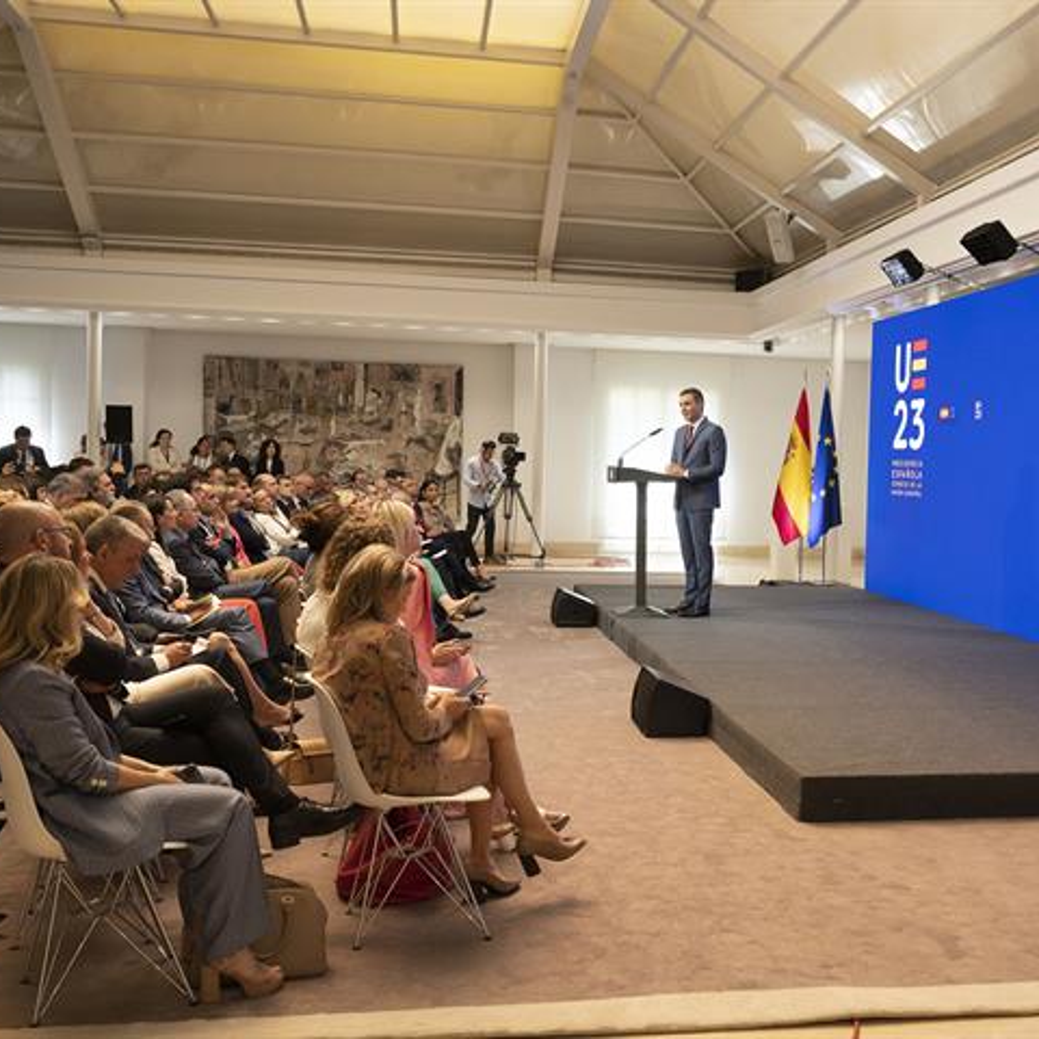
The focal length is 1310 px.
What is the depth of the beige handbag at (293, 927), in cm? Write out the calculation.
Edge pixels: (293, 879), (293, 980)
Real span ≈ 24.9 cm
Span in pixels = 980 - 879 = 101 px
Distance = focal length * real span / span in pixels = 1310 * 24.9 / 101 = 323.0 cm
